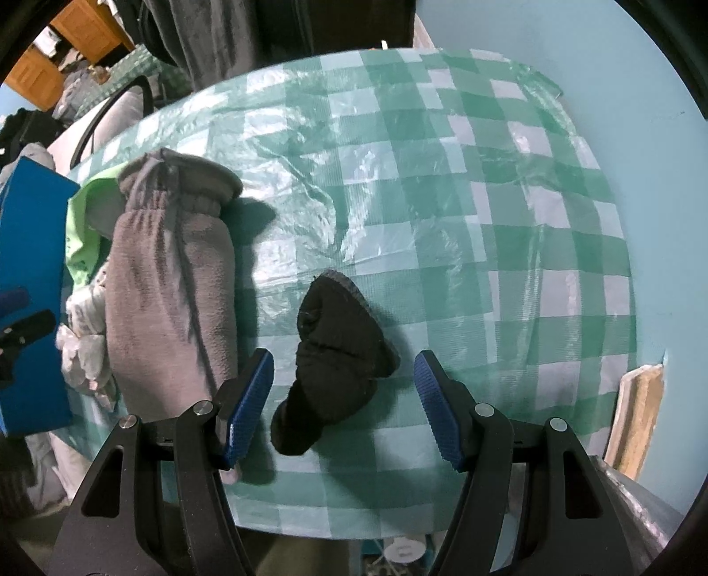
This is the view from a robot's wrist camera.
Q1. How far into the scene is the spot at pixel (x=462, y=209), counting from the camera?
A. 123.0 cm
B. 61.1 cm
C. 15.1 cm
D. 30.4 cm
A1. C.

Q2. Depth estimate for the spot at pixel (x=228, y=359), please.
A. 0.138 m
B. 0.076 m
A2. A.

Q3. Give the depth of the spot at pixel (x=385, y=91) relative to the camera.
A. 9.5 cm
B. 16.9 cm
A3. B.

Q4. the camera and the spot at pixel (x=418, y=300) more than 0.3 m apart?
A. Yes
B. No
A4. B.

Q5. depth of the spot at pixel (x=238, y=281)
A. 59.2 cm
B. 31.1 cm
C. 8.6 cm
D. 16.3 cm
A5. D.

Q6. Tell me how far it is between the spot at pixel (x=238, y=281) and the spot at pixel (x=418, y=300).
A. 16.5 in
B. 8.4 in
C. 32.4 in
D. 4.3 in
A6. D.

